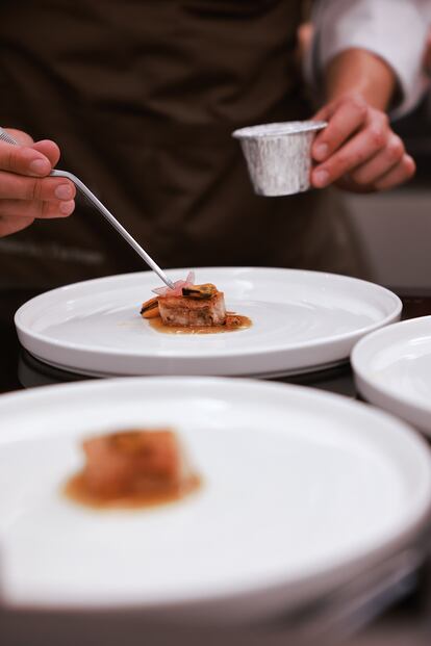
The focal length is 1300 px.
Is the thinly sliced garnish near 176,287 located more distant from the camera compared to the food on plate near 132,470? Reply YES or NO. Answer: YES
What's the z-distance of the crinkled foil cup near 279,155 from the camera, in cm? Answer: 103 cm.
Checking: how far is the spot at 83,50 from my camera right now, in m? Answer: Approximately 1.31 m.
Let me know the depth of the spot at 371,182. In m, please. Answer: About 1.22 m from the camera.
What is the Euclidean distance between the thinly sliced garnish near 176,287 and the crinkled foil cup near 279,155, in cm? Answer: roughly 14 cm
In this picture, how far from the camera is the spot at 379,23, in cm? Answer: Roughly 135 cm.
